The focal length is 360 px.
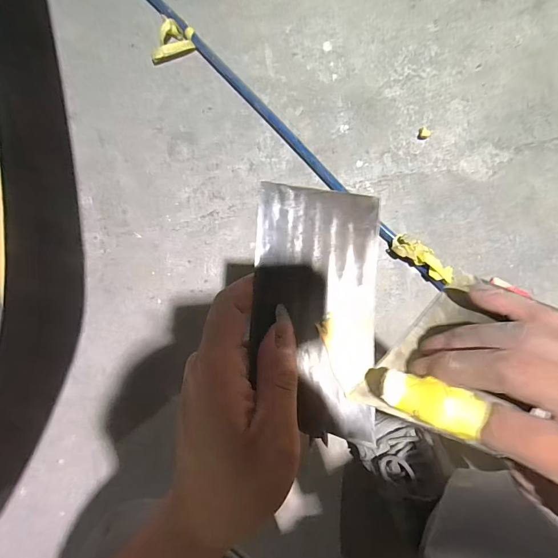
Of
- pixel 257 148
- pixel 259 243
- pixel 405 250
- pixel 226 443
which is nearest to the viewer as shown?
pixel 226 443

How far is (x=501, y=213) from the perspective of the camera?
0.470 m

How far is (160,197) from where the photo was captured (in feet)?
1.665

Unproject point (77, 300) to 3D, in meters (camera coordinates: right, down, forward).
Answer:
(-0.280, 0.031, 0.498)

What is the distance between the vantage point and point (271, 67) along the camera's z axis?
500 millimetres

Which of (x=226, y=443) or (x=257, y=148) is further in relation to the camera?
(x=257, y=148)

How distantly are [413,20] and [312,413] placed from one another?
53.9 cm

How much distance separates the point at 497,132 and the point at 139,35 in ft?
1.700

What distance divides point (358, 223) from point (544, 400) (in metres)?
0.126

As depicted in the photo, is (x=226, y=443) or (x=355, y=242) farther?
(x=355, y=242)

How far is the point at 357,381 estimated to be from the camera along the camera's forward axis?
8.11 inches

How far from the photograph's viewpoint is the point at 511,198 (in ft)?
1.539

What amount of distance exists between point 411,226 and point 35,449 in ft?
1.984

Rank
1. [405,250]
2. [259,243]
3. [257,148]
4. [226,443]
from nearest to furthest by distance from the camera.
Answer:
[226,443], [259,243], [405,250], [257,148]

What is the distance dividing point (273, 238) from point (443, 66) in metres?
0.442

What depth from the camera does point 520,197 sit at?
0.468m

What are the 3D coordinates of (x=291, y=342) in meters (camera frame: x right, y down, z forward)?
(0.007, 0.035, 0.197)

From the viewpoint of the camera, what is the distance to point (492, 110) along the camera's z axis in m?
0.474

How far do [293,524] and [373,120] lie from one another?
21.91 inches

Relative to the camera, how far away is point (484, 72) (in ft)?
1.562

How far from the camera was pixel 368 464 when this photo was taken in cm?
42.5

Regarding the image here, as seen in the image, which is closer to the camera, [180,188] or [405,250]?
[405,250]

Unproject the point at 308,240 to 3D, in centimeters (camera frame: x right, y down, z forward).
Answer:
(1.8, -2.3, 20.9)
